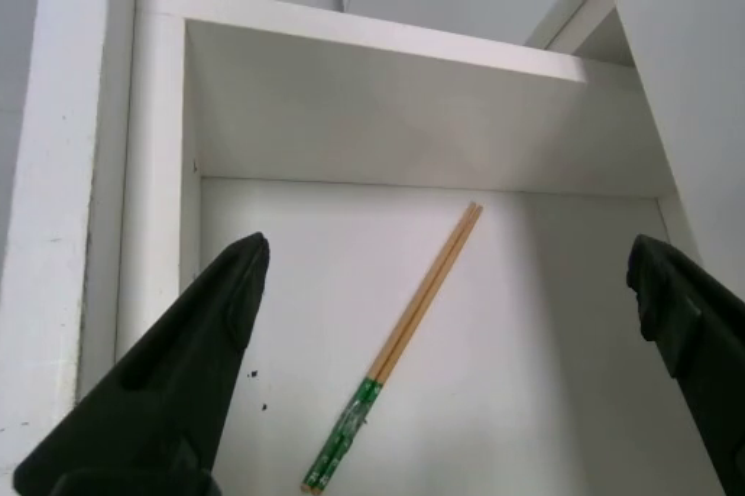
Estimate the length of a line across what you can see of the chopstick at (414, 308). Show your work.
Real size ≈ 22.7 cm
Opposite edges: (310, 491), (474, 204)
Size in pixels = √((474 - 310)² + (491 - 204)²) = 331 px
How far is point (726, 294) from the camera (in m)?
0.091
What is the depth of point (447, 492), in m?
0.294
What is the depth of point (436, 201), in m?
0.358
